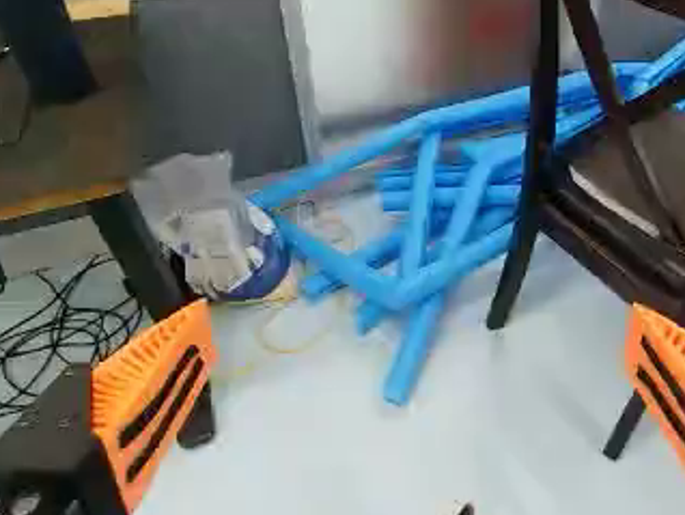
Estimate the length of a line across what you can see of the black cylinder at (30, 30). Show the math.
True span ≈ 8.0 cm
Opposite edges: (7, 42), (67, 12)
Span in the image = √((67 - 7)² + (42 - 12)²) = 67 px
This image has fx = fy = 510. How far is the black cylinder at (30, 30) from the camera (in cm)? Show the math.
Distance from the camera = focal length × true span / span in the image = 510 × 8.0 / 67 = 60.9 cm
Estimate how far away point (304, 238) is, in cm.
126.8
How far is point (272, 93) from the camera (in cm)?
127.8
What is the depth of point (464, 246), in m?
1.16
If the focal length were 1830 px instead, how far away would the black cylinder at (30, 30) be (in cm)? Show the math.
Distance from the camera = focal length × true span / span in the image = 1830 × 8.0 / 67 = 218.5 cm
